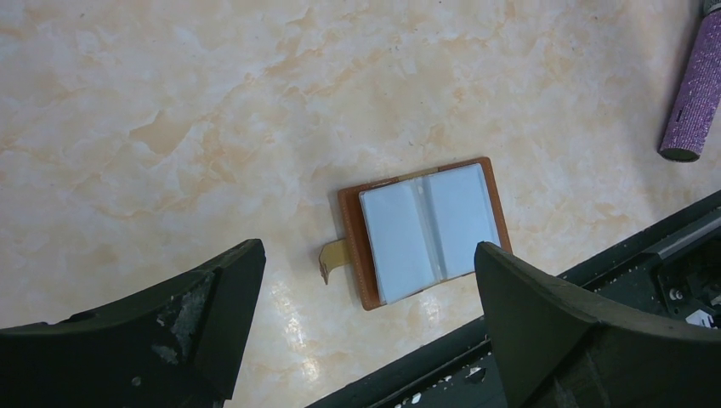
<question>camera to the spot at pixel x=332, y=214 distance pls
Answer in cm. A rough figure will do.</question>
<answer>31 centimeters.</answer>
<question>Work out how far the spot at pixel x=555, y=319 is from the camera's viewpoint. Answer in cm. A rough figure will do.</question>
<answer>About 8 centimeters from the camera.</answer>
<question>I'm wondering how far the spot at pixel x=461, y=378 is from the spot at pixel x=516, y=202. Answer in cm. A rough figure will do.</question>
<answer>Just about 18 centimeters.</answer>
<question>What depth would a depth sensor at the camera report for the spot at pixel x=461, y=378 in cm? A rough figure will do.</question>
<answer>I'd estimate 34 centimeters.</answer>
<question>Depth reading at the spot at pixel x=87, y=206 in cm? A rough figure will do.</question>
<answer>About 26 centimeters from the camera.</answer>
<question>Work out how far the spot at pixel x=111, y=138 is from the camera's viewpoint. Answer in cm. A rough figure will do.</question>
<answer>The camera is 26 centimeters from the spot at pixel x=111, y=138.</answer>
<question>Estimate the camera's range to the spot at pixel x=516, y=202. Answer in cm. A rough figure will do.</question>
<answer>Its depth is about 37 centimeters.</answer>
